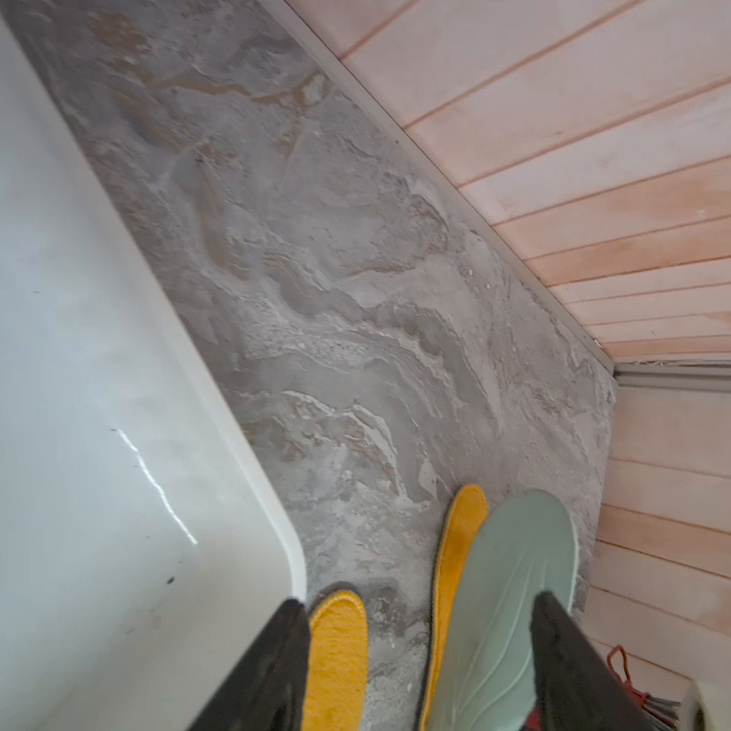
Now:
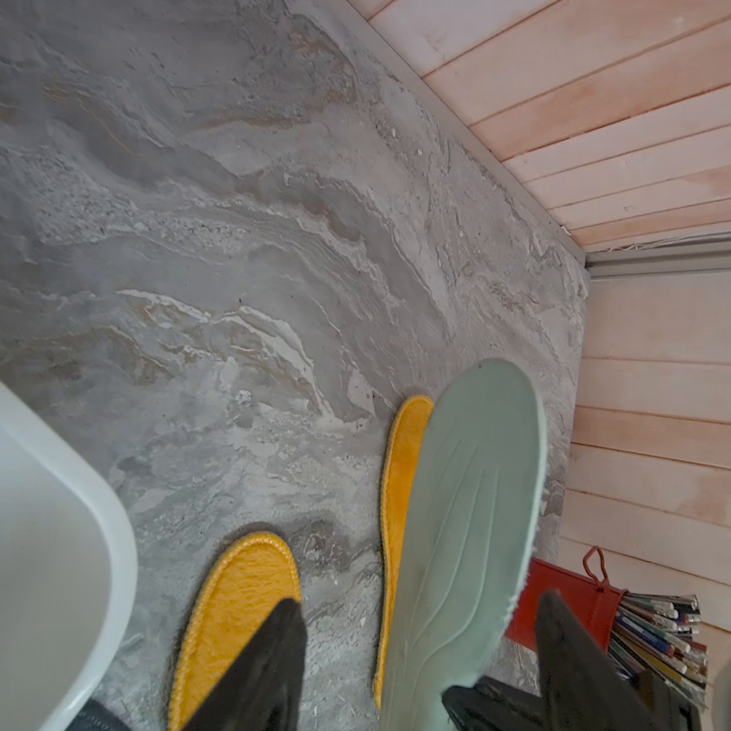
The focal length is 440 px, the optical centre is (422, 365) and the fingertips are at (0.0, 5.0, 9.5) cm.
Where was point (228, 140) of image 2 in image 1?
[362, 284]
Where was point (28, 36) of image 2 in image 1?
[261, 225]
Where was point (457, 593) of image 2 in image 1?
[510, 657]
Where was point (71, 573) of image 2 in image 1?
[253, 602]
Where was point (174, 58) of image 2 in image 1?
[337, 231]
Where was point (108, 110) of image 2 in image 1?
[296, 268]
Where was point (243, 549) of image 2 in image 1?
[333, 603]
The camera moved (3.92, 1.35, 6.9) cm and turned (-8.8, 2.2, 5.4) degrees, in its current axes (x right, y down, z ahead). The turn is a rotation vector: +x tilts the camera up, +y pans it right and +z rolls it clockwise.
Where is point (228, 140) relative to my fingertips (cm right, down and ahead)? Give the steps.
In image 1: (362, 284)
Lens distortion: small
Corrected for the turn = (362, 284) rotated by (8.8, -2.2, -5.4) degrees = (331, 218)
Parallax in x = 331 - 228 = 103 px
Pixels from centre = 331 - 422 = -91 px
Depth = (focal length · move right - pixels from centre · move ahead) / parallax = (440 · 3.92 - (-91) · 6.9) / 103 = (1724.8 - (-627.9)) / 103 = 2352.7 / 103 = 22.8 cm
Right of the camera ≈ -10.0 cm
Down from the camera ≈ -11.0 cm
Offset = (right, down, depth) - fingertips = (-10.0, -11.0, 22.8) - (0.0, 5.0, 9.5) = (-10.0, -16.0, 13.3) cm
Is that point where the fingertips would close? no
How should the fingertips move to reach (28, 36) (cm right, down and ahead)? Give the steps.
In image 1: (261, 225)
Lens distortion: small
Corrected for the turn = (261, 225) rotated by (8.8, -2.2, -5.4) degrees = (214, 162)
Parallax in x = 214 - 28 = 186 px
Pixels from centre = 214 - 422 = -208 px
Depth = (focal length · move right - pixels from centre · move ahead) / parallax = (440 · 3.92 - (-208) · 6.9) / 186 = (1724.8 - (-1435.2)) / 186 = 3160 / 186 = 17.0 cm
Right of the camera ≈ -15.3 cm
Down from the camera ≈ -12.0 cm
Offset = (right, down, depth) - fingertips = (-15.3, -12.0, 17.0) - (0.0, 5.0, 9.5) = (-15.3, -17.0, 7.5) cm
Is that point where the fingertips would close? no
